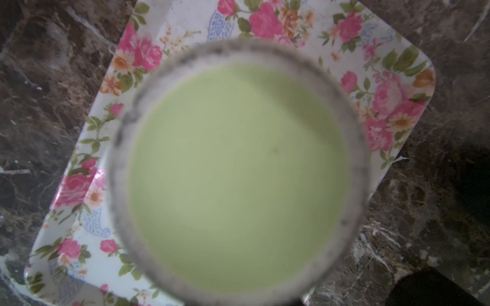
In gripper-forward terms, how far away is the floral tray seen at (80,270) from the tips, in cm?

Around 2.5 centimeters forward.

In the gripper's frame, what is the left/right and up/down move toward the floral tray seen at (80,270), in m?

Go 0.140 meters to the left and 0.062 meters down.

